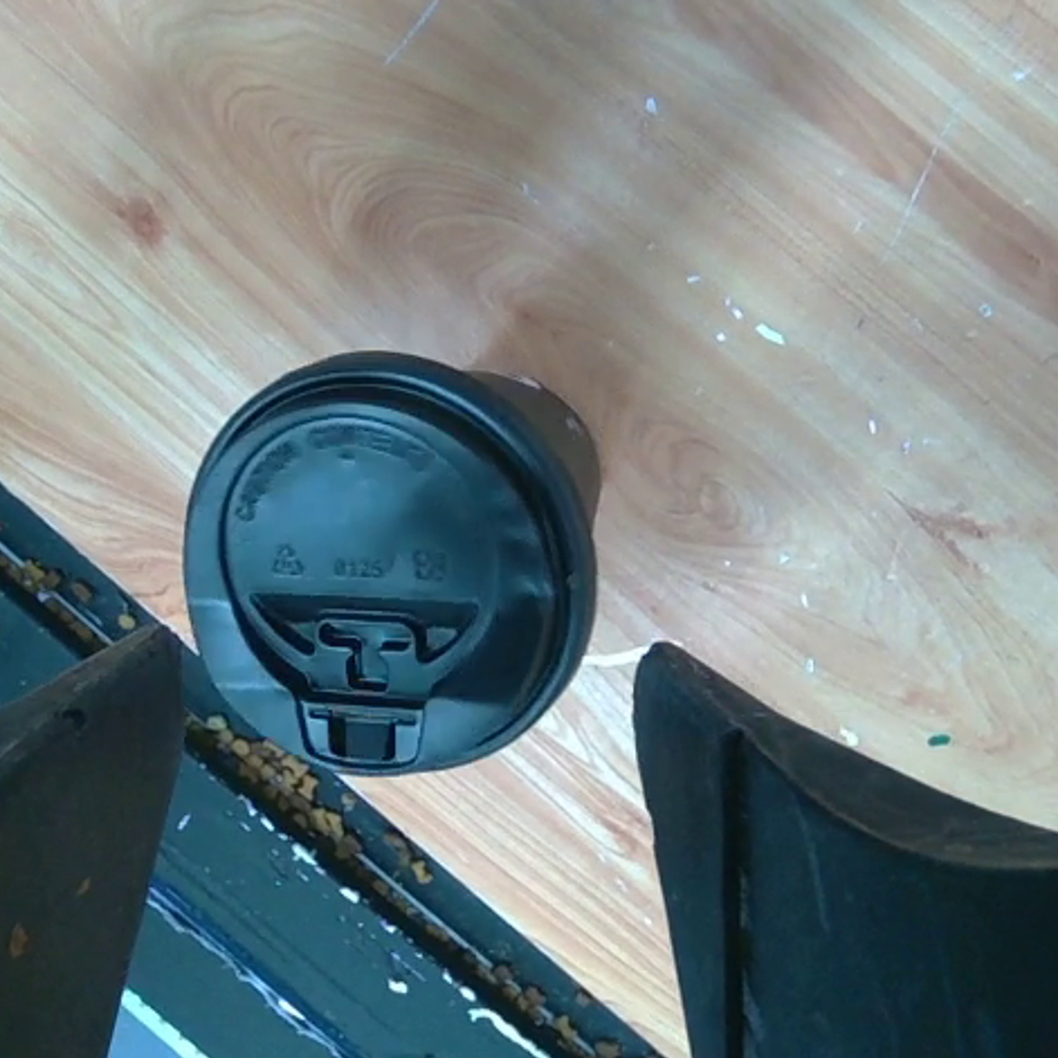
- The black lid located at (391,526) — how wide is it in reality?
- Roughly 0.084 meters.
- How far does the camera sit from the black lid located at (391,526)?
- Roughly 0.185 meters.
